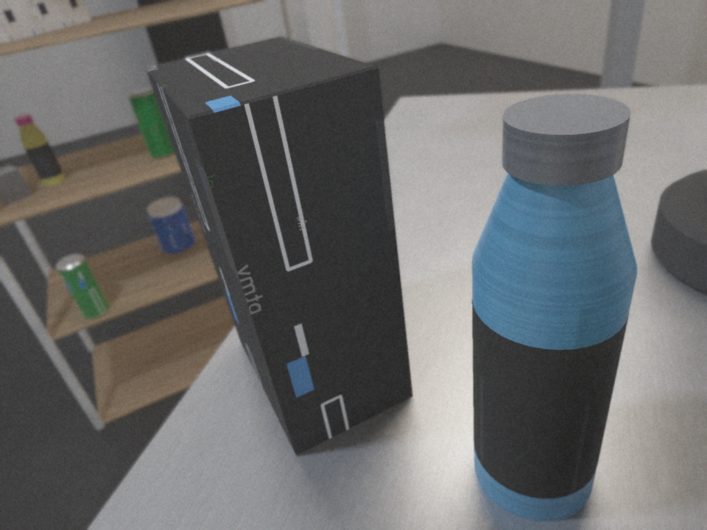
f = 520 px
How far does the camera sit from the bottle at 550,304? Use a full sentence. The scene depth at the bottle at 550,304 is 13.8 cm.
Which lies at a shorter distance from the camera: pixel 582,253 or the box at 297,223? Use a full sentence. Depth-wise, of pixel 582,253 and the box at 297,223, the nearer is pixel 582,253.
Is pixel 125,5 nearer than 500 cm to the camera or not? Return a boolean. True
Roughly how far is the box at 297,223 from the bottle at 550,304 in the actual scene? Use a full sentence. From the box at 297,223 to the bottle at 550,304 it is 8.6 cm.
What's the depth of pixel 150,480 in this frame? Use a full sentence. Seen from the camera, pixel 150,480 lies at a depth of 23.3 cm.
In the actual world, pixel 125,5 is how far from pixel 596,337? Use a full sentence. From pixel 125,5 to pixel 596,337 it is 344.3 cm.
